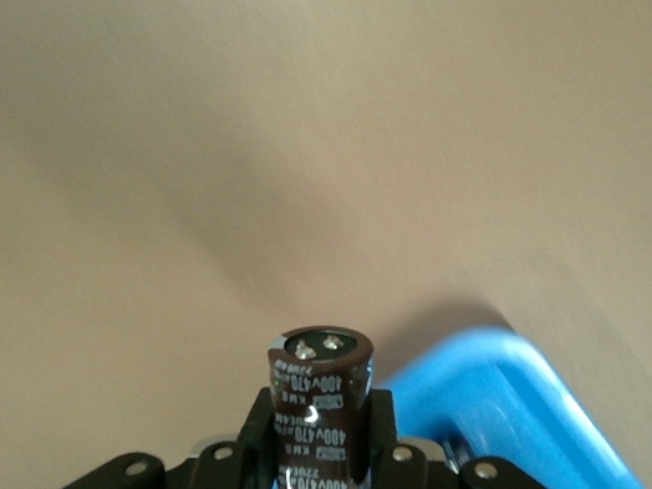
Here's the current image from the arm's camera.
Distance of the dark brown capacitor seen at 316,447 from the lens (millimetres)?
126 mm
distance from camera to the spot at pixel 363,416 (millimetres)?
130 mm
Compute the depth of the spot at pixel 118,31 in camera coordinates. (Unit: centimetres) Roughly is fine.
27 cm
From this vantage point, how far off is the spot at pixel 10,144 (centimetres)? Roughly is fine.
29 cm
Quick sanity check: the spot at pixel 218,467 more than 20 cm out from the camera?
no
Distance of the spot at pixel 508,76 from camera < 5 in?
no
